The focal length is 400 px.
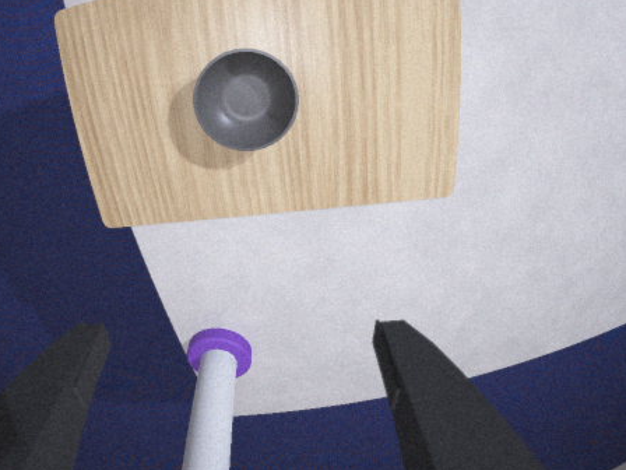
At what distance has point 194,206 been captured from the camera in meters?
0.416

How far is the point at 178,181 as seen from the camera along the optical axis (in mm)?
399

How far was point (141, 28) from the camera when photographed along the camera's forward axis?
314 millimetres

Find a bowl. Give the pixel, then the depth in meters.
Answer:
(246,100), 0.358 meters

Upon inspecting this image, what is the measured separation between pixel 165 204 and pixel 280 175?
131mm

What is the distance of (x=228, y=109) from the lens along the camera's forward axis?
362 millimetres

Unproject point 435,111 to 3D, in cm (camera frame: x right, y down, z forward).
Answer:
(12.8, -12.6, 38.3)

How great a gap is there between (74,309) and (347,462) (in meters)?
1.587

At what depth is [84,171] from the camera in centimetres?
99.2

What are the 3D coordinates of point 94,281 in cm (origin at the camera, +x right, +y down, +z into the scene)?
(-73.3, 16.8, 119.1)

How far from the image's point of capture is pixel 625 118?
0.402 m

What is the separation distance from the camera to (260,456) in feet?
6.015

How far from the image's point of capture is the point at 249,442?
1.749 m
